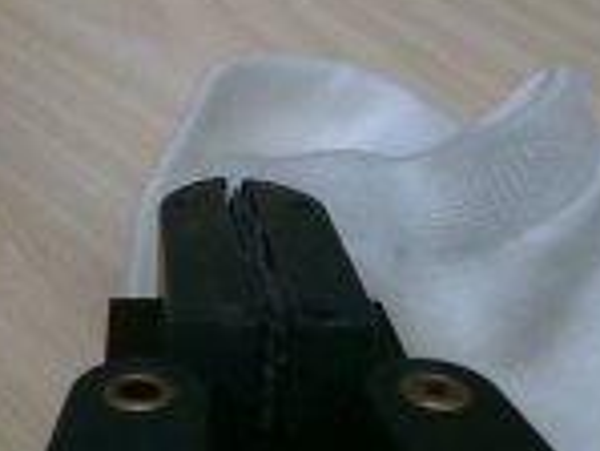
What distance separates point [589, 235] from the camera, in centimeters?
roughly 16.6 centimeters

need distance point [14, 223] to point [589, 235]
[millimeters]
roughly 108 millimeters

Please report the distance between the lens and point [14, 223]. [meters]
roughly 0.169 meters

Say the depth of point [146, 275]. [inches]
roughly 6.4 inches

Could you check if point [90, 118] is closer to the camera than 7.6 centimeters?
no

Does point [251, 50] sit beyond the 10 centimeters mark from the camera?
yes

